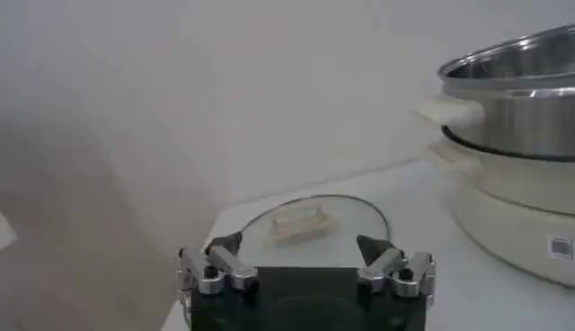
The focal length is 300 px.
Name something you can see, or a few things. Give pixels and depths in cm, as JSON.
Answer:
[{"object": "cover", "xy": [312, 231], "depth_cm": 49.9}]

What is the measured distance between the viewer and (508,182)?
0.972 feet

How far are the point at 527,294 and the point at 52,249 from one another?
1.044m

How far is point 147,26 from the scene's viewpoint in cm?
58.5

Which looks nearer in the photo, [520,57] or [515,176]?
[515,176]

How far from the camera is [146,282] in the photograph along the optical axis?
2.785 ft

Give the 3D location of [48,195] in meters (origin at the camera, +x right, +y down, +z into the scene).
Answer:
(-0.609, 0.077, 0.753)

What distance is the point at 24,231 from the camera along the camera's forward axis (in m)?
0.802

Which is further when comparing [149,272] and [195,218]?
[149,272]

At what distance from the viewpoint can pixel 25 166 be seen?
0.724 m

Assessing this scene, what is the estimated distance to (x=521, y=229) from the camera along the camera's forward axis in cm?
30.5

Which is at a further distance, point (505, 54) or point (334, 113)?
point (334, 113)

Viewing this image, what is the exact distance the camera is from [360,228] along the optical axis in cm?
49.2

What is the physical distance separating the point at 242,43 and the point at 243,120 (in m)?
0.154

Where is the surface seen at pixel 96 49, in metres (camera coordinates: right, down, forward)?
(-0.391, -0.241, 0.608)

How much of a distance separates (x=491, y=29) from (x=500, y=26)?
0.050ft

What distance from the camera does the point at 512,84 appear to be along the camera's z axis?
0.254m

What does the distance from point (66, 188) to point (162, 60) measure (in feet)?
1.395
